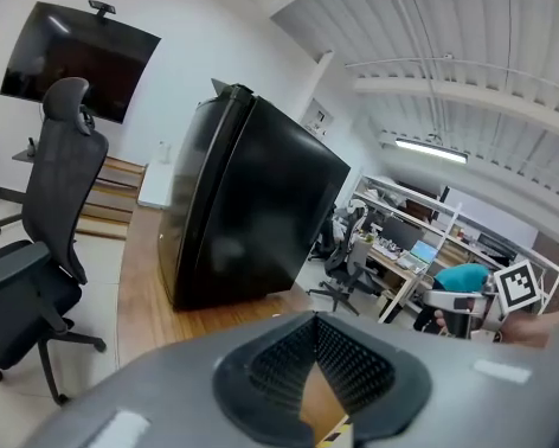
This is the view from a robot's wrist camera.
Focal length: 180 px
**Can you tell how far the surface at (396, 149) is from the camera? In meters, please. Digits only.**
3.368

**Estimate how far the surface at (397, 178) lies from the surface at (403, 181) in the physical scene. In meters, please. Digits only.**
0.210

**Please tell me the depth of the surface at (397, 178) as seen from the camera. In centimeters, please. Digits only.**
433.9

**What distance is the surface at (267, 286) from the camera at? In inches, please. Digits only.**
20.4

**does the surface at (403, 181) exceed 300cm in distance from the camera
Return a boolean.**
True

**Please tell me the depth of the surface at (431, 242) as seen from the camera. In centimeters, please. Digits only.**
243.6

